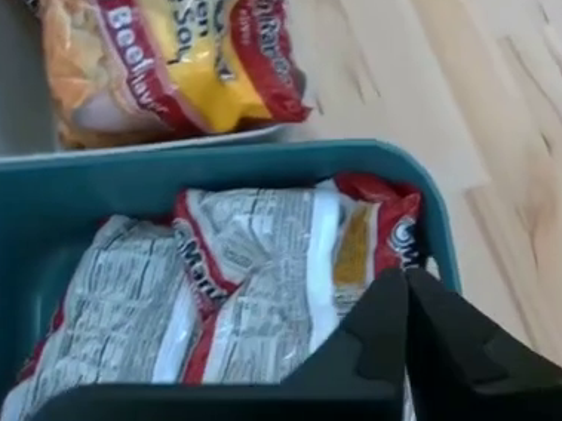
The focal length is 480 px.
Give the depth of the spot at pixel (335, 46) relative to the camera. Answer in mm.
Depth: 304 millimeters.

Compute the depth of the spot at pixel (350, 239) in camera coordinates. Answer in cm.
I'd say 19.3 centimeters.

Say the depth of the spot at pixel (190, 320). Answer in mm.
I'd estimate 212 millimeters.

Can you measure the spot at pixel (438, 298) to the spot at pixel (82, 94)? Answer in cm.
About 18.6 centimeters.

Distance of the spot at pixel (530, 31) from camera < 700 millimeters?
Yes

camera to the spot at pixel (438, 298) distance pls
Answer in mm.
I'd say 83 millimeters.

